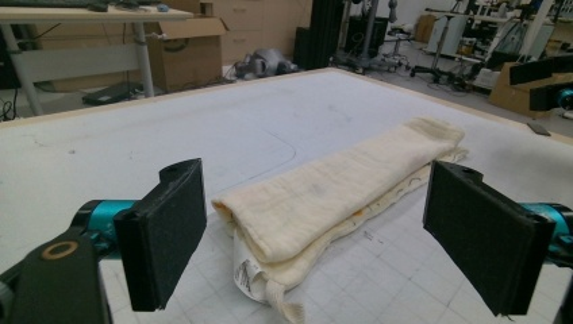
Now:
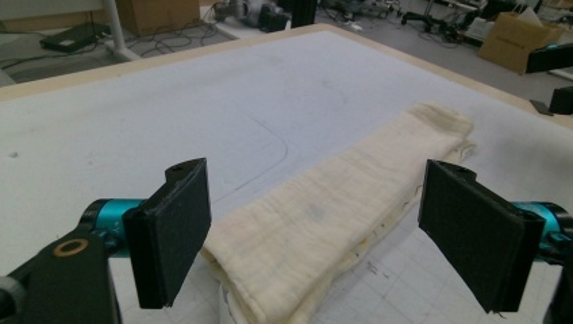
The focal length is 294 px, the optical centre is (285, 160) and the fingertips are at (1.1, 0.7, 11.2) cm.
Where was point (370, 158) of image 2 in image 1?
[367, 154]
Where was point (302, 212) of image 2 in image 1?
[305, 189]
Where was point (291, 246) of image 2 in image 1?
[295, 212]
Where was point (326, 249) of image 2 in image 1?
[325, 213]
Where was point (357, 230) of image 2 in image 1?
[353, 200]
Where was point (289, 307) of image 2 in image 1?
[293, 251]
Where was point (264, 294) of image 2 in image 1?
[271, 239]
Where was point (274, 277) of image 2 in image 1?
[280, 232]
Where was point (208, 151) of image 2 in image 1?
[227, 152]
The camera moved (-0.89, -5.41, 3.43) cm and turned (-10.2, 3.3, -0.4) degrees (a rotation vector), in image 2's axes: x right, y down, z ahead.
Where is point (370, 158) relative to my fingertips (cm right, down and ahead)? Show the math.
Match in image 1: (367, 154)
Lens distortion: small
Without the rotation = (367, 154) rotated by (10.2, -3.3, 0.4) degrees = (351, 102)
Disparity in y = 102 - 158 = -56 px
Pixels from centre = 102 - 160 = -58 px
Depth = (focal length · move down - pixels from centre · move ahead) / disparity = (294 · (-5.41) - (-58) · 3.43) / (-56) = (-1590.54 - (-198.94)) / (-56) = -1391.6 / (-56) = 24.8 cm
Right of the camera = (x - centre x) · depth / focal length = (370 - 285) · 24.8 / 294 = 7.2 cm
Down from the camera = (y - centre y) · depth / focal length = (158 - 160) · 24.8 / 294 = -0.2 cm
From the fingertips = (right, down, depth) - fingertips = (7.2, -0.2, 24.8) - (1.1, 0.7, 11.2) = (6.1, -0.9, 13.6) cm
Between the fingers? no
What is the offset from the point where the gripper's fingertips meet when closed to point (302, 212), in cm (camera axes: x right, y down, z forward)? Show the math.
Match in image 1: (305, 189)
Lens distortion: small
Without the rotation = (305, 189) rotated by (10.2, -3.3, 0.4) degrees = (288, 137)
Disparity in y = 137 - 212 = -75 px
Pixels from centre = 137 - 160 = -23 px
Depth = (focal length · move down - pixels from centre · move ahead) / disparity = (294 · (-5.41) - (-23) · 3.43) / (-75) = (-1590.54 - (-78.89)) / (-75) = -1511.65 / (-75) = 20.2 cm
Right of the camera = (x - centre x) · depth / focal length = (302 - 285) · 20.2 / 294 = 1.2 cm
Down from the camera = (y - centre y) · depth / focal length = (212 - 160) · 20.2 / 294 = 3.6 cm
From the fingertips = (right, down, depth) - fingertips = (1.2, 3.6, 20.2) - (1.1, 0.7, 11.2) = (0.1, 2.9, 9.0) cm
Between the fingers? no
